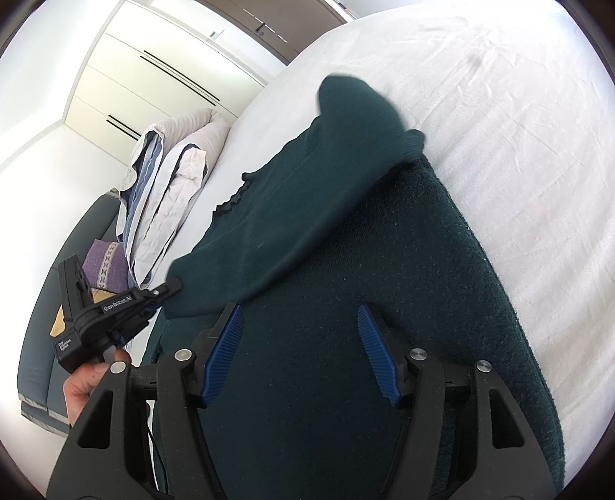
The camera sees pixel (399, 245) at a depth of 14.4 cm.
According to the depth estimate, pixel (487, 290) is 9.2 cm from the camera.
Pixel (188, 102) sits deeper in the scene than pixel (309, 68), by 122.7 cm.
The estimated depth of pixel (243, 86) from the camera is 197.1 cm.
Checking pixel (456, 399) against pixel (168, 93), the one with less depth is pixel (456, 399).
